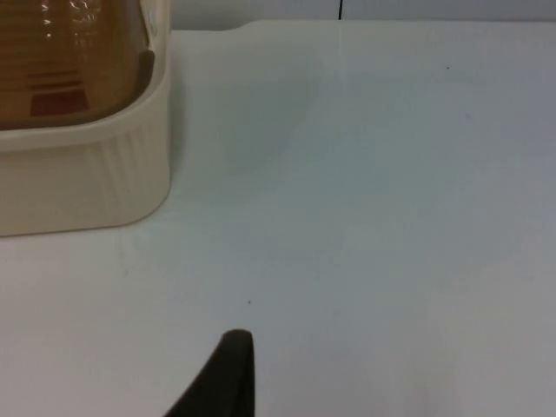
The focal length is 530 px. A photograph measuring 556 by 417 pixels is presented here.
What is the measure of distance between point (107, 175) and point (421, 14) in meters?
0.508

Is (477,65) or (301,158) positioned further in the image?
(477,65)

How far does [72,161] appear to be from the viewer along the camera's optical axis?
0.401 meters

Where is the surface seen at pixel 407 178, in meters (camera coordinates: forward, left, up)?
(0.530, -0.130, 0.045)

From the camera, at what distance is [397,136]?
0.573 m

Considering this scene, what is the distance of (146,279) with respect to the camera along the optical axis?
17.66 inches

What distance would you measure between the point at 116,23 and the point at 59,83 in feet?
0.206

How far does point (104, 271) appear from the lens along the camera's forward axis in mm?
454

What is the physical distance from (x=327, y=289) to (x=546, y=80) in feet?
1.356

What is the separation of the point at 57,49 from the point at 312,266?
25.9cm

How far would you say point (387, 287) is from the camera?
445mm

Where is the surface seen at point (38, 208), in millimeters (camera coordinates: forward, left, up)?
(444, 198, 13)

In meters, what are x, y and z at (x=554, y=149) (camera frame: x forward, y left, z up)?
(0.561, -0.291, 0.078)

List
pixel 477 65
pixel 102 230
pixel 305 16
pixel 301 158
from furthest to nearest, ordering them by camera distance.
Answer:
pixel 305 16, pixel 477 65, pixel 301 158, pixel 102 230

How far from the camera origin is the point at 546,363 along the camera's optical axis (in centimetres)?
40.4

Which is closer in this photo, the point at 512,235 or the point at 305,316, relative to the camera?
the point at 305,316

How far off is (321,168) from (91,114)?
239 mm

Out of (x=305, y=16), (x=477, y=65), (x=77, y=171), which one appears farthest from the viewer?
(x=305, y=16)

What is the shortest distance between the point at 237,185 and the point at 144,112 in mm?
147

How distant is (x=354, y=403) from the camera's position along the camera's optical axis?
0.381m

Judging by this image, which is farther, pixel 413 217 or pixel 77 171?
pixel 413 217

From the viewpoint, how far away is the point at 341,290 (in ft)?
1.452

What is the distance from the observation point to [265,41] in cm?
69.2
